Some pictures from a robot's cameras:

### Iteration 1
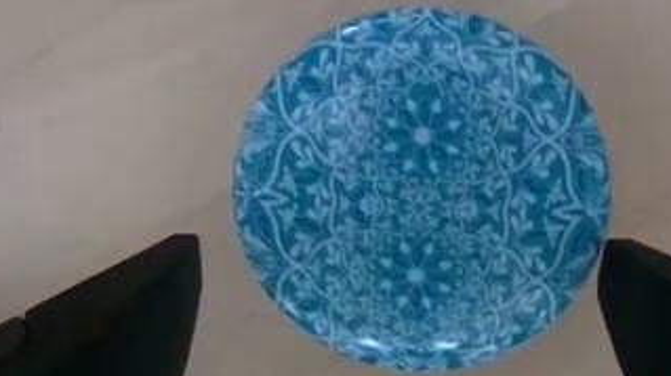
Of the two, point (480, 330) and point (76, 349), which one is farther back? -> Point (480, 330)
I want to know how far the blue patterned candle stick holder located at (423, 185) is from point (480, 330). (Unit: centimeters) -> About 2.8 cm
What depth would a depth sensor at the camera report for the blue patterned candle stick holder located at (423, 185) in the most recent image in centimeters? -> About 11.1 cm

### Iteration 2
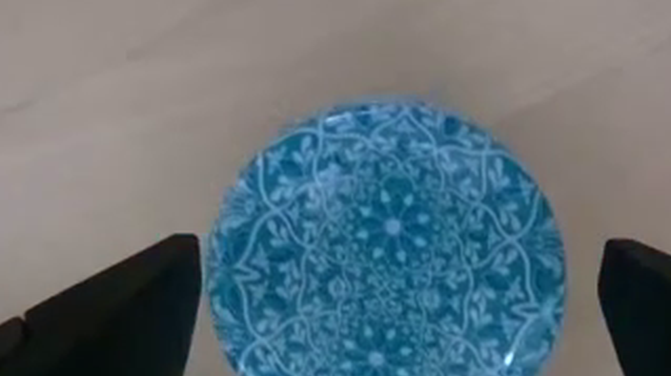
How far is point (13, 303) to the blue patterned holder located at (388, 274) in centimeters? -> About 10.0 cm
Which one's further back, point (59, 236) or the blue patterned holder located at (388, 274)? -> Point (59, 236)
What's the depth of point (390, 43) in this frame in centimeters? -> About 14.8 cm

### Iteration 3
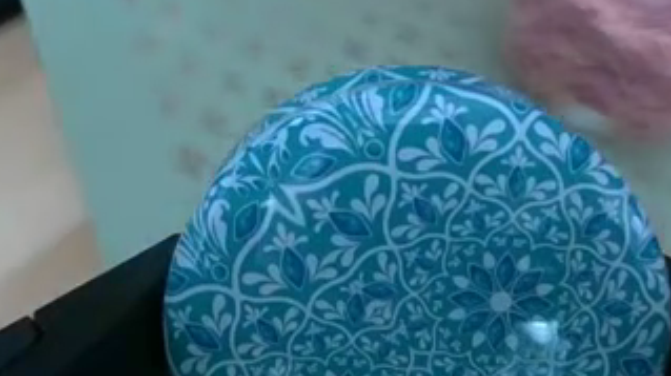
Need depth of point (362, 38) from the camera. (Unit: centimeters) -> About 17.1 cm
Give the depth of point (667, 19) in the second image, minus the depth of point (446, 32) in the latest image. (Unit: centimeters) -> -3.4 cm
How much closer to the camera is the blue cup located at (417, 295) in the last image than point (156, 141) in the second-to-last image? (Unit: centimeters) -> 7.5 cm
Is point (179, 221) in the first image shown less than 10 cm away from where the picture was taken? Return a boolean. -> False
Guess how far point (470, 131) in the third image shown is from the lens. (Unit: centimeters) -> About 7.7 cm
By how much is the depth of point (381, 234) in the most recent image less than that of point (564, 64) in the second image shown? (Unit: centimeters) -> 6.8 cm
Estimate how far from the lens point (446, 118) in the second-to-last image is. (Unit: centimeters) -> About 11.5 cm
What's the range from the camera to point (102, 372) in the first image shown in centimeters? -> About 7.4 cm
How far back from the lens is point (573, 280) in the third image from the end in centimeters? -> About 11.5 cm
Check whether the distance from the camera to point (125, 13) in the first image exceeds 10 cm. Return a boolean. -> True
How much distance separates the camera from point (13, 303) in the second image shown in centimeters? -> About 16.5 cm
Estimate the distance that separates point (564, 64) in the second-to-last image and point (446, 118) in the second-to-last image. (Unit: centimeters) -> About 4.7 cm
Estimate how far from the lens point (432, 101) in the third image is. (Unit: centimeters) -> About 7.7 cm
